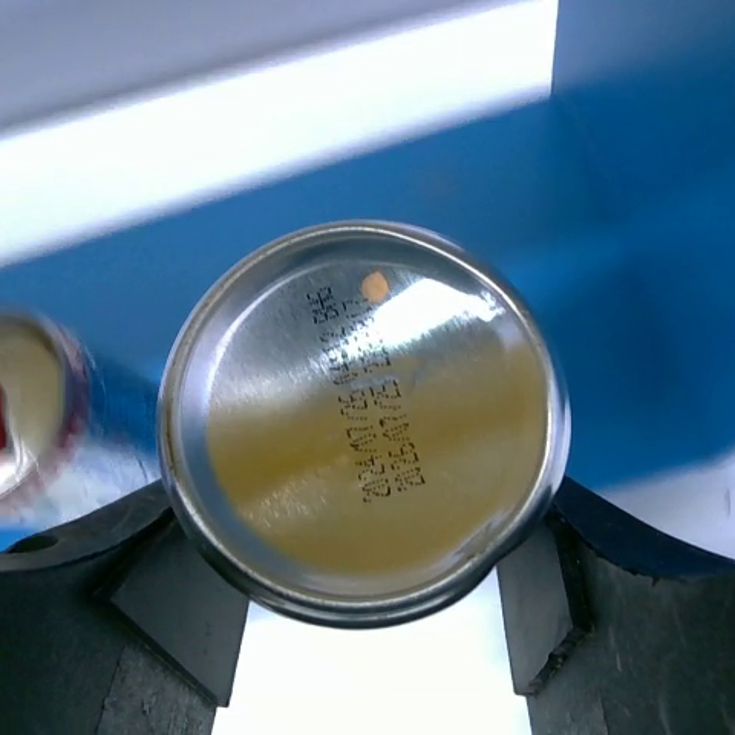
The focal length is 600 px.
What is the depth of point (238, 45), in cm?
34.7
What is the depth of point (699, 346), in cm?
21.6
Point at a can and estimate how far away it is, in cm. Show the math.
Position in the image: (365, 421)
Edges: (217, 567), (497, 276)
Size in the image = √((497 - 217)² + (567 - 276)²) = 404 px
Actual size ≈ 6.0 cm
Depth = focal length × actual size / size in the image = 600 × 6.0 / 404 = 8.9 cm
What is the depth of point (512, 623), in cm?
11.5
